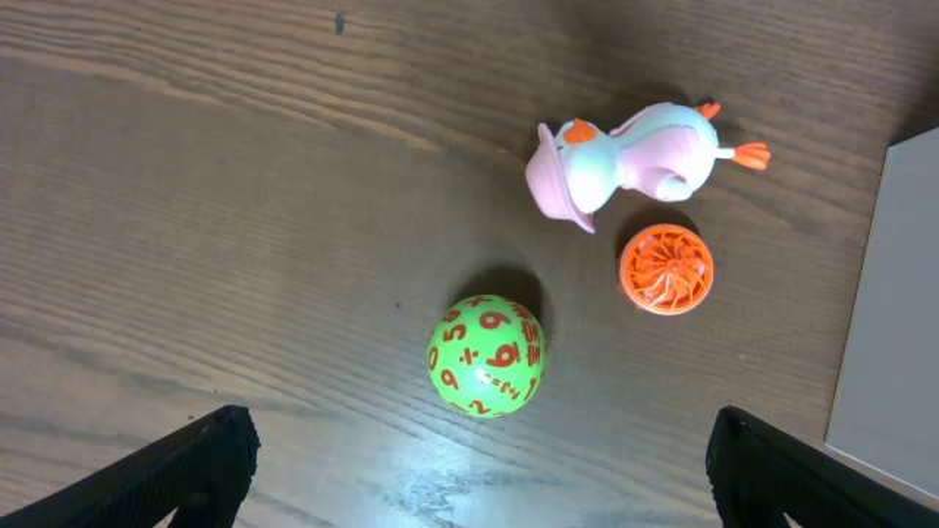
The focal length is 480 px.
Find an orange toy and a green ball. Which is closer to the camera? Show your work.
Orange toy: pixel (666, 261), depth ~ 27.0 cm
Green ball: pixel (487, 352), depth ~ 23.5 cm
Compare the depths: 23.5 < 27.0
Closer: green ball
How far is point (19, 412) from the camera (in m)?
0.326
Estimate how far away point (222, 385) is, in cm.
31.5
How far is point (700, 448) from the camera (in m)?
0.286
